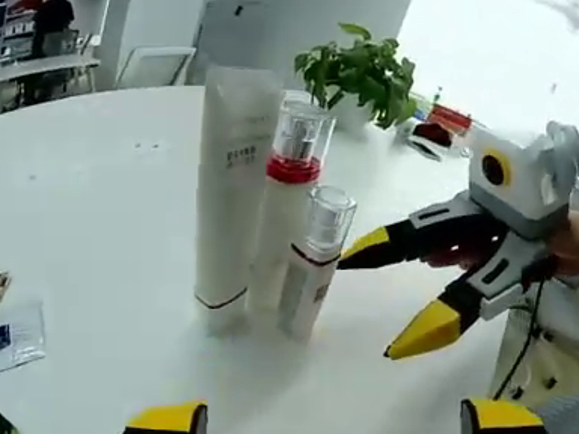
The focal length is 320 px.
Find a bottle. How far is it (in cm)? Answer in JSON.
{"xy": [314, 259], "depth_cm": 20.5}
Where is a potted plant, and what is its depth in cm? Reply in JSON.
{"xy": [361, 83], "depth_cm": 78.3}
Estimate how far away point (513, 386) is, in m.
1.297
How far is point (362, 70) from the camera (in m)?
0.766
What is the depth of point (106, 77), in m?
1.849
